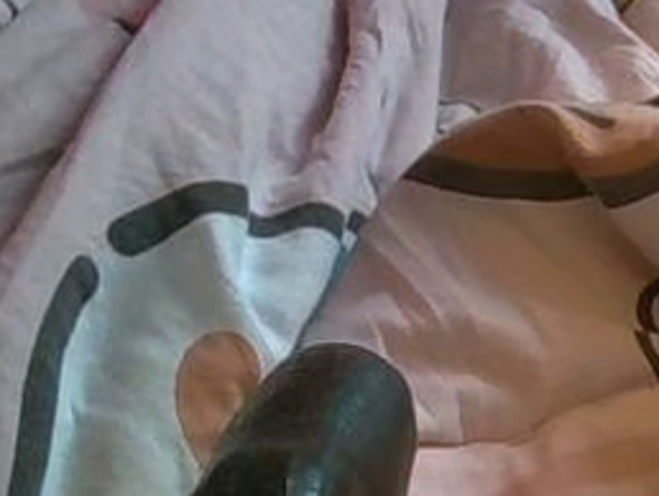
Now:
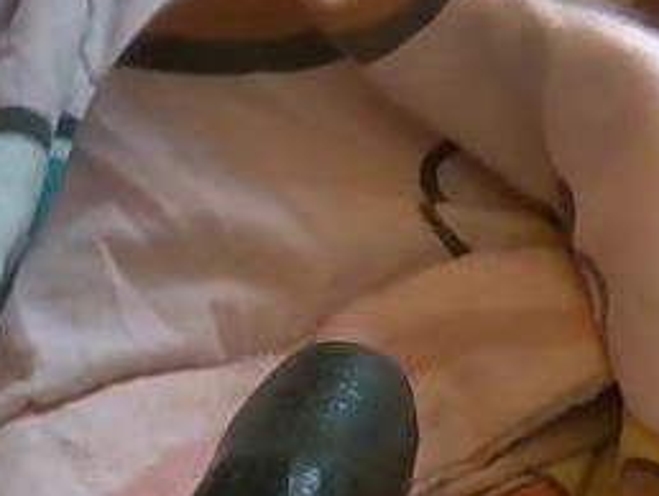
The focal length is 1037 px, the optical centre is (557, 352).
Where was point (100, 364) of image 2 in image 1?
hidden
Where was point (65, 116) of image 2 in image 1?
[355, 212]
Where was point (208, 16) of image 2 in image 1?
[485, 147]
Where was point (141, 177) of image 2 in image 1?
[413, 276]
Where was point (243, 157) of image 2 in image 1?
[497, 270]
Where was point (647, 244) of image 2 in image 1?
out of view
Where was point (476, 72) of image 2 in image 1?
out of view
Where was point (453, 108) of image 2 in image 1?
out of view
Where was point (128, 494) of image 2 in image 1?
out of view
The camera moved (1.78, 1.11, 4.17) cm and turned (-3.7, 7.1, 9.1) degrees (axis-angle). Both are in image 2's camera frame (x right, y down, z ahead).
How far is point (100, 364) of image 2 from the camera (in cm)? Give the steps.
Match in image 1: hidden, so can't triangulate
Estimated depth ≈ 21.6 cm
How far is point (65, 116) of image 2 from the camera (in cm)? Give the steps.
Match in image 1: (355, 212)
Lens distortion: small
Corrected for the turn = (355, 212) rotated by (3.7, -7.1, -9.1) degrees = (189, 183)
Shift in x = 189 - 65 = 124 px
Pixels from centre = 189 - 557 = -368 px
Depth = (focal length · move right - pixels from centre · move ahead) / shift = (1037 · 1.78 - (-368) · 4.17) / 124 = (1845.86 - (-1534.56)) / 124 = 3380.42 / 124 = 27.3 cm
